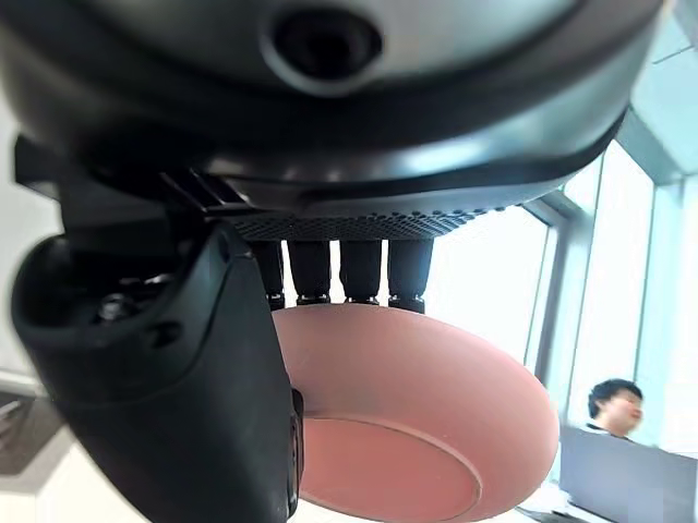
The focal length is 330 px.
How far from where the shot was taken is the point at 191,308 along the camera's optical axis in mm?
50

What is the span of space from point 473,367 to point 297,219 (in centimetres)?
7.3

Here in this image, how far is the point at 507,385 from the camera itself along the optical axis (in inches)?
4.16

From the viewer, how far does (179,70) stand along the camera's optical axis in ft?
0.14

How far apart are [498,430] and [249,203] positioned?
10.0cm

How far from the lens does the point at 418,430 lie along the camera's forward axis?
9.8cm

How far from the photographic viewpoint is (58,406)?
4.9cm

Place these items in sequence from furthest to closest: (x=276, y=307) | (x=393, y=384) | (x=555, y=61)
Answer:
(x=276, y=307), (x=393, y=384), (x=555, y=61)

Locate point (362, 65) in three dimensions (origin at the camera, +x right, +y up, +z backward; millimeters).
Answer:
(2, 27, -43)

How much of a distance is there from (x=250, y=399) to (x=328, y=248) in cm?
7.3

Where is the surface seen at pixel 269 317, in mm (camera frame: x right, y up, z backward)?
(-17, -10, -73)

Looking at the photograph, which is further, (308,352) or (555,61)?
(308,352)

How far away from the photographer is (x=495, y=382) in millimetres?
105

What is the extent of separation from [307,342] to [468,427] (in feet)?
0.19

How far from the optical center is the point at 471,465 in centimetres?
10.2

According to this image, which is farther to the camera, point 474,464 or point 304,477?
point 304,477

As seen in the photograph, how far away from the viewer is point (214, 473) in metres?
0.06

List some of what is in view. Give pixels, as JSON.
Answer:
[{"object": "dish", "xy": [426, 425]}]
